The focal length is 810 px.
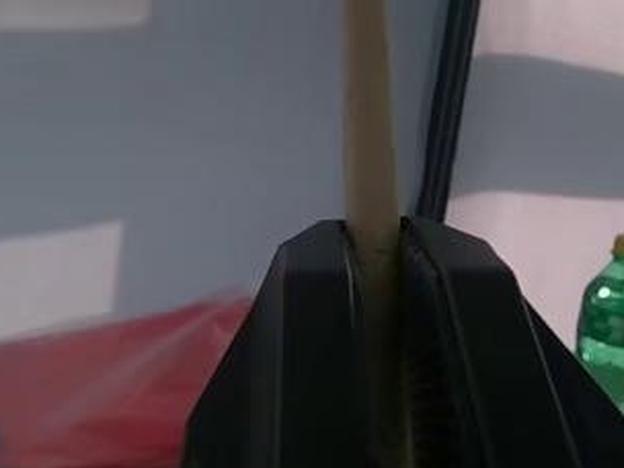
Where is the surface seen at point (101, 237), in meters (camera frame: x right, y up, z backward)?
(-0.201, -0.002, -0.776)

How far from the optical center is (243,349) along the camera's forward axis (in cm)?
7.2

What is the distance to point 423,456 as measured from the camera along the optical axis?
0.077 meters

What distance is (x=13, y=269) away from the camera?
73.9cm

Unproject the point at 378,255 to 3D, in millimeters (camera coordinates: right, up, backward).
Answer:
(8, -2, -93)

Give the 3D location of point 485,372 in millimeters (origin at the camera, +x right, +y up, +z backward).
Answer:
(14, -11, -68)

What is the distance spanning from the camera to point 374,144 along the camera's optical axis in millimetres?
96

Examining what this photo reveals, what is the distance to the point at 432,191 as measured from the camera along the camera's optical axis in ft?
3.168

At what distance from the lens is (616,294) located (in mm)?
704

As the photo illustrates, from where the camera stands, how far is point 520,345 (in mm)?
71

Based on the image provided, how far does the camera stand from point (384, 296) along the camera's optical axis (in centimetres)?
9.2

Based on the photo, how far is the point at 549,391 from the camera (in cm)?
6.8
